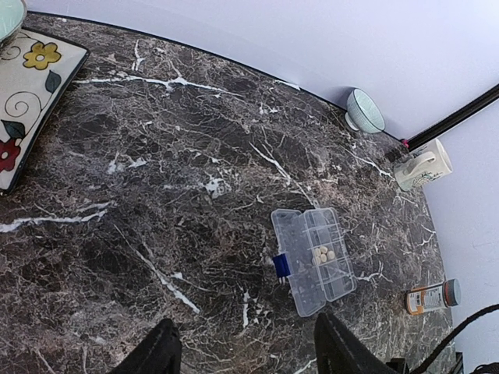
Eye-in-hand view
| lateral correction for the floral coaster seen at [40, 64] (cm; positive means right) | -24 |
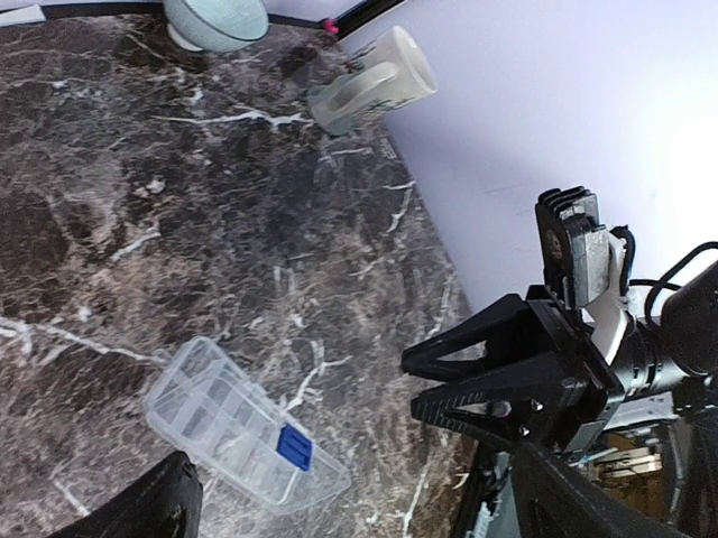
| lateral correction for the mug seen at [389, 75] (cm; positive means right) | 4 |
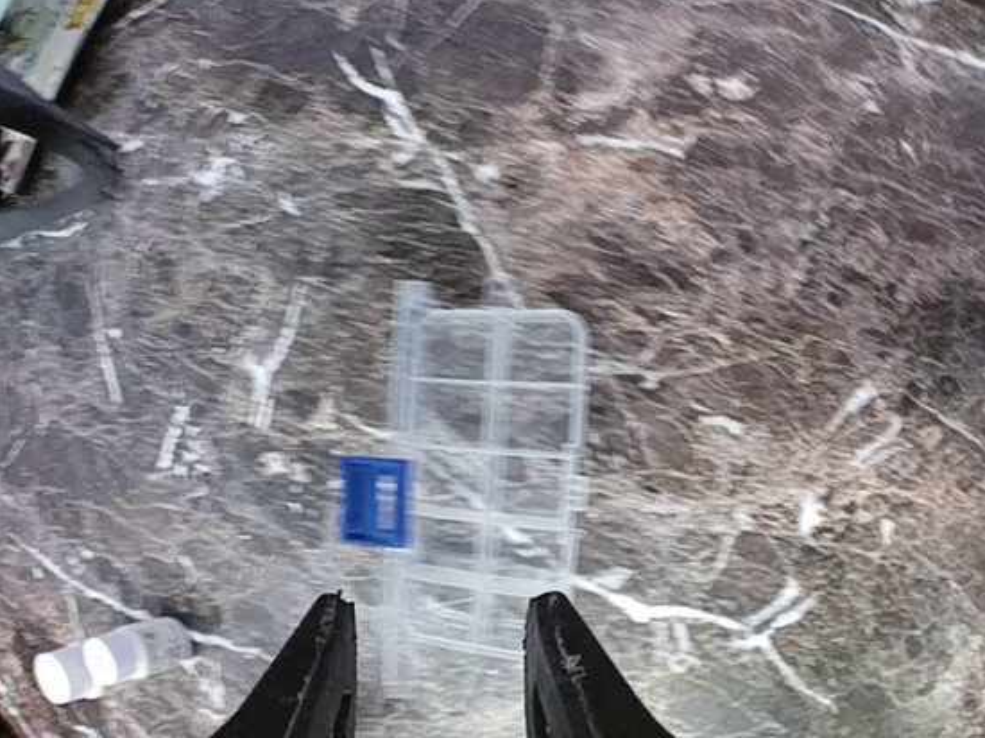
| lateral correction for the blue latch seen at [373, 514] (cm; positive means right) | -2 |
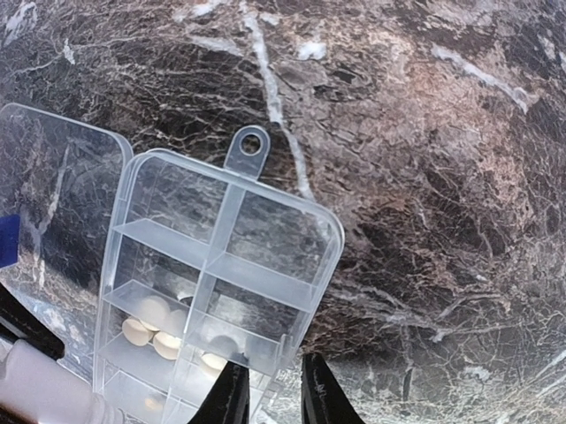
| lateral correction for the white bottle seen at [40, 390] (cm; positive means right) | -7 |
